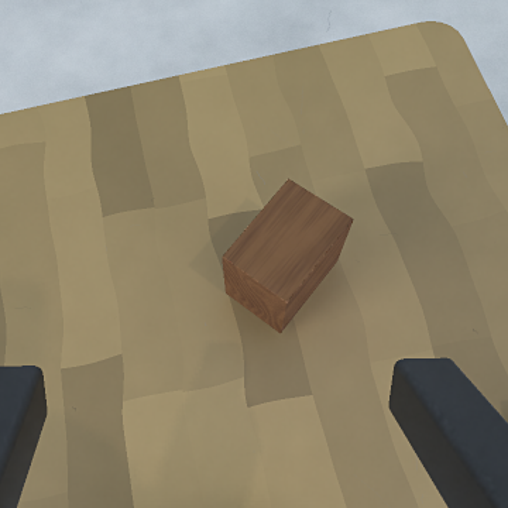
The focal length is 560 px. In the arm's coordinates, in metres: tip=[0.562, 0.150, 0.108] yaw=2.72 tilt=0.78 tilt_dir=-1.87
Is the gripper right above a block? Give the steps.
Block: pixel (284, 254)
Where the gripper would land if lowered vertically: (231, 437)
Gap right in the image ≈ 0.027 m
Gap up in the image ≈ 0.068 m
Image right, in the arm's axes = (cos(yaw), sin(yaw)) = (cos(2.72), sin(2.72)) = (-0.912, 0.409)
Image up, in the arm's axes = (-sin(yaw), cos(yaw)) = (-0.409, -0.912)
Move = gap right · image right + gap up · image up = 0.027 · (-0.912, 0.409) + 0.068 · (-0.409, -0.912) = (-0.052, -0.051) m
New position = tip + move = (0.562, 0.150) + (-0.052, -0.051) = (0.510, 0.099) m
Distance to move = √((-0.052)² + (-0.051)²) = 0.073 m
Lined up (within 0.02 m)? 0.073 ≥ 0.02, so no
